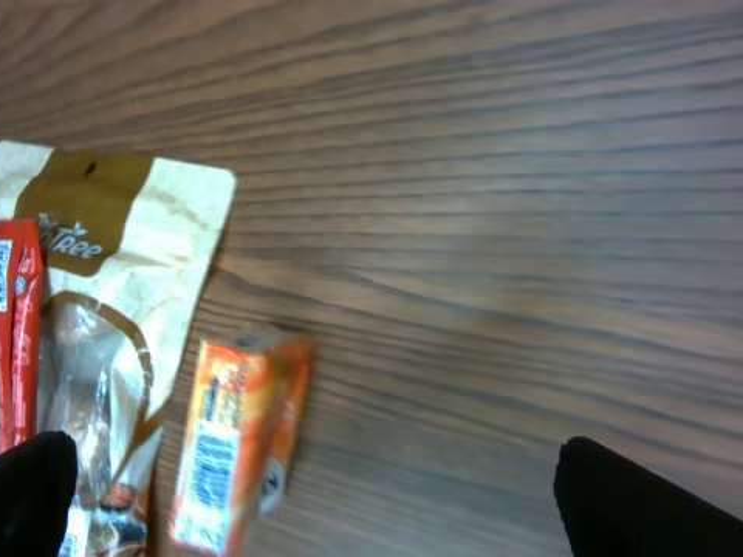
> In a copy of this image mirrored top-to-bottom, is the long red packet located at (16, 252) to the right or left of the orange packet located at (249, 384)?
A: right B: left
B: left
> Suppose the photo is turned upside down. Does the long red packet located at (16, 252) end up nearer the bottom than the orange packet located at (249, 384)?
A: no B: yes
B: yes
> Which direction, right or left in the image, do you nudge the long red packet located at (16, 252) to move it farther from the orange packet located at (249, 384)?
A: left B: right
A: left
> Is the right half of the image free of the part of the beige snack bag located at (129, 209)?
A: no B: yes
B: yes
